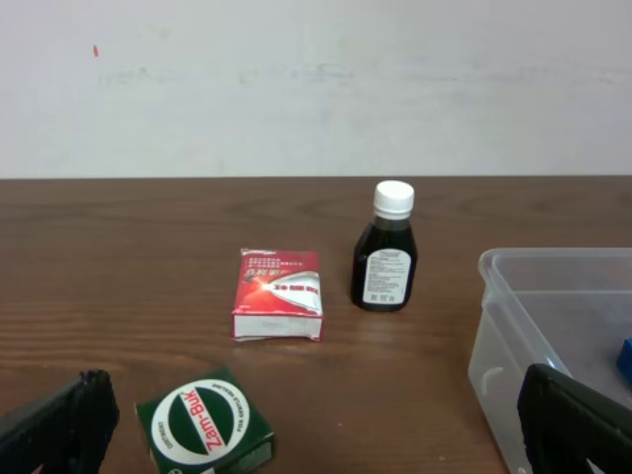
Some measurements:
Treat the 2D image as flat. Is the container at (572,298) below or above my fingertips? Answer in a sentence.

In the 2D image, the container at (572,298) is above the fingertips.

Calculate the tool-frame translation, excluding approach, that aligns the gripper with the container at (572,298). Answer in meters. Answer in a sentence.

It's 0.18 m to the right and 0.09 m down in the gripper's frame.

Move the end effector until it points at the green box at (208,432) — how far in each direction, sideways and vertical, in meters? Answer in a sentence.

For the TCP to aim directly at the green box at (208,432), the required in-plane correction is 0.05 m to the left and 0.13 m down.

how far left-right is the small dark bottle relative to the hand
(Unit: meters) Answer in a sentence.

Measured left/right from the fingertips, the small dark bottle sits 0.06 m to the right.

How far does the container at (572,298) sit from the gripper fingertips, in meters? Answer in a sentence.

Measured from the fingertips, the container at (572,298) is 0.26 m away.

